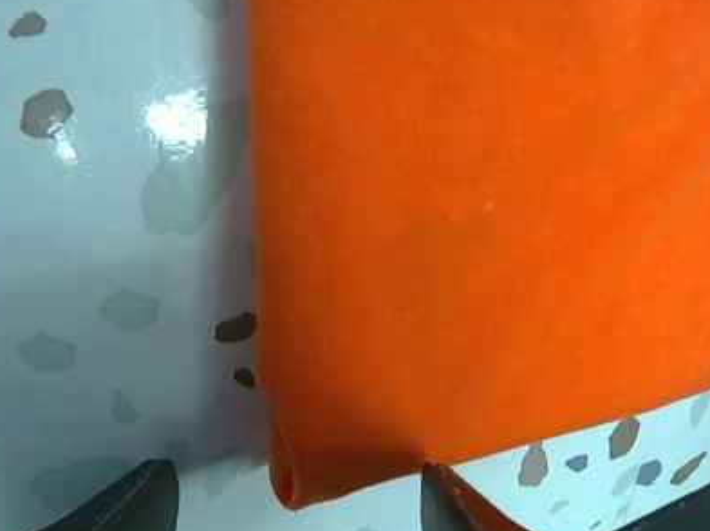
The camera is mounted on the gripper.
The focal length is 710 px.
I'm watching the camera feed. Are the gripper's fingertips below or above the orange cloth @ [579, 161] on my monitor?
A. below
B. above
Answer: A
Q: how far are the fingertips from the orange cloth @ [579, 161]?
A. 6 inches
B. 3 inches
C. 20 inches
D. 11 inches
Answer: B
